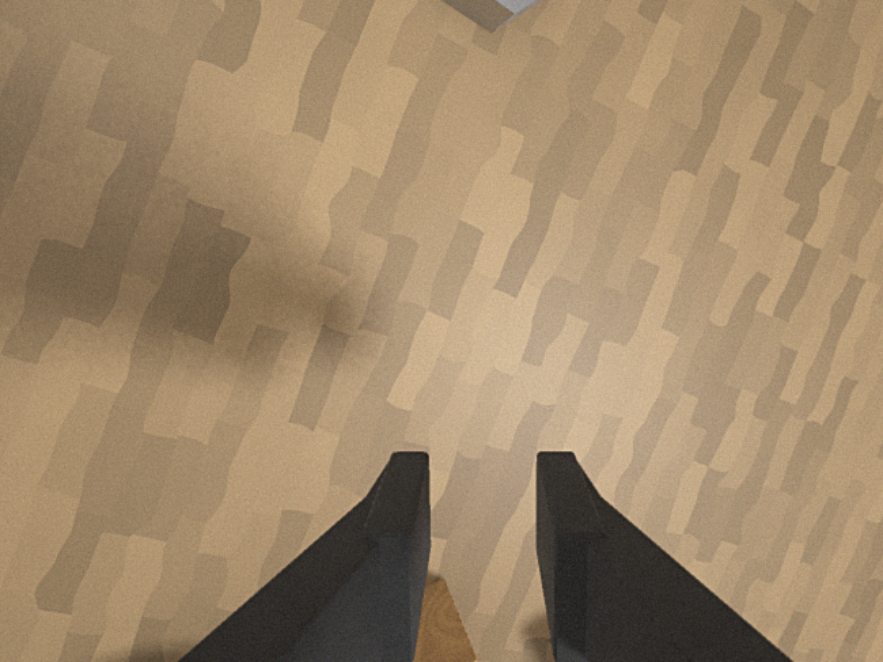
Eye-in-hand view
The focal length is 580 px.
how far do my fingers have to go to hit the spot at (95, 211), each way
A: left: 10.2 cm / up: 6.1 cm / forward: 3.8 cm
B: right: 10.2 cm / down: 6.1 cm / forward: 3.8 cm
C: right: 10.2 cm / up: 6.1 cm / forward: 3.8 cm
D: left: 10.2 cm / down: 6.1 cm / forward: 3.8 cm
A
